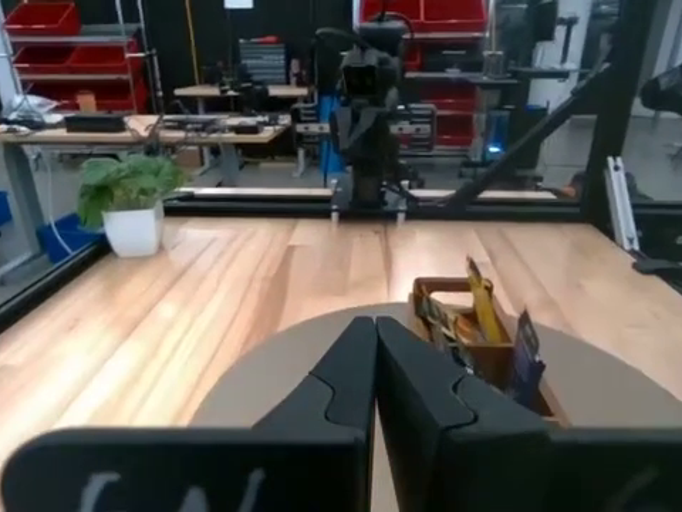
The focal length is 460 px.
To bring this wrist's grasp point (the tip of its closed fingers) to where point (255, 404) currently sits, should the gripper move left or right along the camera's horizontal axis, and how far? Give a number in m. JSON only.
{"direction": "left", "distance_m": 0.075}

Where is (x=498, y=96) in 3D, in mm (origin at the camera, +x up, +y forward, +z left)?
(1348, 3896, -1324)

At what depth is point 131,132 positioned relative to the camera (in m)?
2.014

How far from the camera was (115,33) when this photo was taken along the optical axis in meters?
4.374

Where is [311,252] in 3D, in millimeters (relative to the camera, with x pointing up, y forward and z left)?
(5, 631, 40)

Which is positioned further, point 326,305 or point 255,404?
point 326,305

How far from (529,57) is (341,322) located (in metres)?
4.103

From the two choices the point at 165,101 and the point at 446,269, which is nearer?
the point at 446,269

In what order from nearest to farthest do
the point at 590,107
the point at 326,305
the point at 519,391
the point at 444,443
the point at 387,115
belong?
the point at 444,443 → the point at 519,391 → the point at 326,305 → the point at 387,115 → the point at 590,107

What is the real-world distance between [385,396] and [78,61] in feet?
17.056

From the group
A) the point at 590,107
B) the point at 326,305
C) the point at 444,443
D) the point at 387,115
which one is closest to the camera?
the point at 444,443

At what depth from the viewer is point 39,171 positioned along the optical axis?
2941mm

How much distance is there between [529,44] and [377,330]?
14.475 feet

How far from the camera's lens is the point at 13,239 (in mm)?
2931

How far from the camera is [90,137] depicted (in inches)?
78.40

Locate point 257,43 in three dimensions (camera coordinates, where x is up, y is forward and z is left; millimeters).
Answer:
(2013, 4351, 789)

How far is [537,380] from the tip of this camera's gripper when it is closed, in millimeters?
209

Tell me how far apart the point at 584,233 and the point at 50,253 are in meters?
2.794

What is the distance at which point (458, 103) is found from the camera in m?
4.224

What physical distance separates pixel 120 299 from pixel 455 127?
420.8 centimetres

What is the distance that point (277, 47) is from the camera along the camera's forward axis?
4.350 m

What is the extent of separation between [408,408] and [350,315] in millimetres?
400

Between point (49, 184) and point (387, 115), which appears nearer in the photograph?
point (387, 115)

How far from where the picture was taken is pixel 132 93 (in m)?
4.378

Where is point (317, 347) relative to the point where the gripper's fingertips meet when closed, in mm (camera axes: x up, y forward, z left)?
(-64, 314, 30)

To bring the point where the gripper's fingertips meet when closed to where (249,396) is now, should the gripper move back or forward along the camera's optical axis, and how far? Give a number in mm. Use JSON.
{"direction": "forward", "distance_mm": 250}

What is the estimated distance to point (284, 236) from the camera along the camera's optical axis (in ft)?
2.263
